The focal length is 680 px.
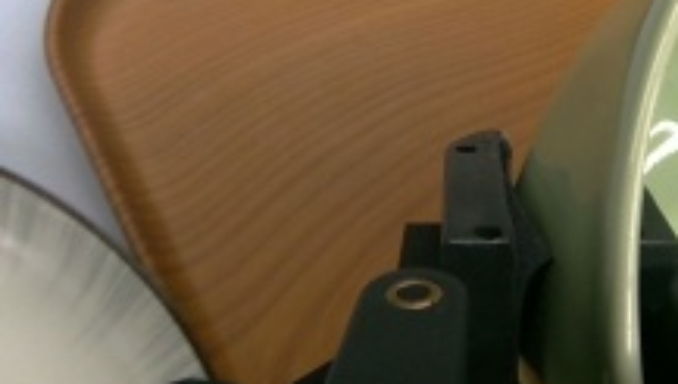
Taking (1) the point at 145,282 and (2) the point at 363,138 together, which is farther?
(2) the point at 363,138

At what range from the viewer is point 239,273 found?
0.177 m

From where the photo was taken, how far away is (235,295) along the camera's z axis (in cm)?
17.5

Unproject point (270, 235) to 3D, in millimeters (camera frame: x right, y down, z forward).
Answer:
(-16, 11, 181)

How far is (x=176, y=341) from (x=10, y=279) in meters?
0.038

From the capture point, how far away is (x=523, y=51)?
0.212m

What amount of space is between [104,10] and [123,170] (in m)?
0.044

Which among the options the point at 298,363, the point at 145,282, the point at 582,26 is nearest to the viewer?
the point at 145,282

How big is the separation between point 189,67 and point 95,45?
0.023m

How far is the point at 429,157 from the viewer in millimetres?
195

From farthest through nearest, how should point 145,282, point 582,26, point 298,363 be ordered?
point 582,26, point 298,363, point 145,282

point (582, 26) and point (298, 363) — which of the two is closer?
point (298, 363)

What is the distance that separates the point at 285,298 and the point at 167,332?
0.036m

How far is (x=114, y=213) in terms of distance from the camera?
17.6cm

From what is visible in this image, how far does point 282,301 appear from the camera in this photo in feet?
0.581

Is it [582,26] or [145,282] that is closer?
[145,282]

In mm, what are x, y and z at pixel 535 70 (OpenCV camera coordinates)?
(64, -39, 211)

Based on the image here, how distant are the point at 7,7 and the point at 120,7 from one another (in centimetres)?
2.6

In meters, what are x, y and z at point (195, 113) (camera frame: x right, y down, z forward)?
(-0.036, -0.021, 0.186)

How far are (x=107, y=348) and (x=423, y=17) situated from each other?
0.412ft

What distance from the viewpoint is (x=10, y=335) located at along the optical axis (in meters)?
0.158

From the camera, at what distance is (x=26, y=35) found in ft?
0.608

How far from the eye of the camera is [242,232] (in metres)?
0.180
